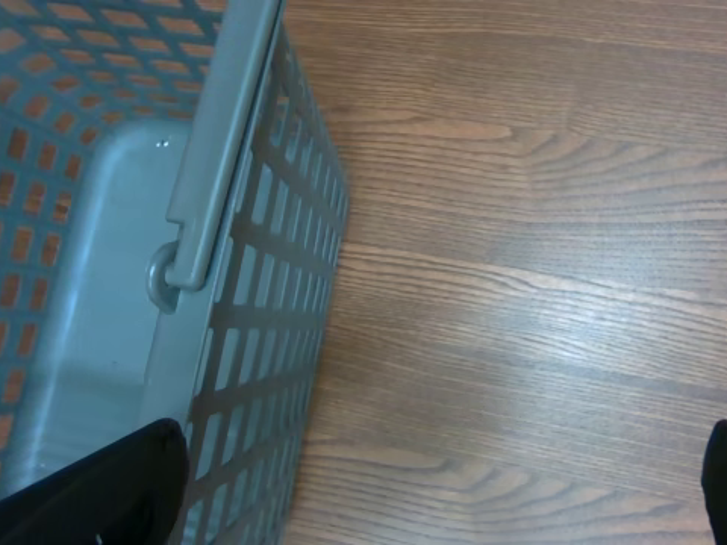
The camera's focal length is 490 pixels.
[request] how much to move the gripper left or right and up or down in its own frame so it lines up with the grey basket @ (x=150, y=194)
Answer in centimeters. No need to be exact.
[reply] 26 cm left and 6 cm down
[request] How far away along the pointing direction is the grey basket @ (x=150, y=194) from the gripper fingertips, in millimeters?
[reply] 357 mm
